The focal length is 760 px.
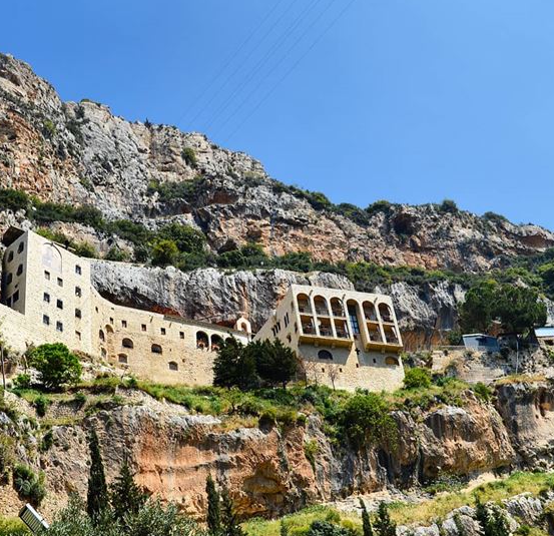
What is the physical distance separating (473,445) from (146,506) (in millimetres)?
34113

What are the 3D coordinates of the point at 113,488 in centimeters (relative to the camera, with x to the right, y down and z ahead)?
(-748, 1010, 3434)

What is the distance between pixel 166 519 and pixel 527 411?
4265 cm

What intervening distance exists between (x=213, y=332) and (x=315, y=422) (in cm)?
2234

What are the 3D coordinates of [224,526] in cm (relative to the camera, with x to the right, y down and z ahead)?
(-246, 1223, 3546)

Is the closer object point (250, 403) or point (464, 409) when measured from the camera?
point (250, 403)

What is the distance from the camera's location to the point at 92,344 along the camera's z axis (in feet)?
203

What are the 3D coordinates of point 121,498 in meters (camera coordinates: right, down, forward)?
(-6.72, 9.97, 32.44)

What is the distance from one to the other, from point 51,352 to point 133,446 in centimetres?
1069

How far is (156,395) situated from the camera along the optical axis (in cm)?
4835

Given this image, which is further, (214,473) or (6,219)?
(6,219)

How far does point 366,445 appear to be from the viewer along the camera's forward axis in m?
53.6

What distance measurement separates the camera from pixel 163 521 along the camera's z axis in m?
29.0

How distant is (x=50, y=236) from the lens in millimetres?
74043

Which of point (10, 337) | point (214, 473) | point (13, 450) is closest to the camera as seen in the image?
point (13, 450)

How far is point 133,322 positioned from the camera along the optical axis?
67.0 meters

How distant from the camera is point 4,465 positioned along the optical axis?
116ft

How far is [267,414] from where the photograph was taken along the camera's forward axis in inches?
1945

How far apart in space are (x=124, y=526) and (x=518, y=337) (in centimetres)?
5647

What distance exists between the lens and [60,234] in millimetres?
77614

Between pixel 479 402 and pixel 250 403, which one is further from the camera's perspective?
pixel 479 402

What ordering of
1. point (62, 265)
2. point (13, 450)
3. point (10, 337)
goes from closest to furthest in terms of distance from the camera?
point (13, 450) < point (10, 337) < point (62, 265)

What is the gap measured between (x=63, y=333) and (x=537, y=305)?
4736 cm
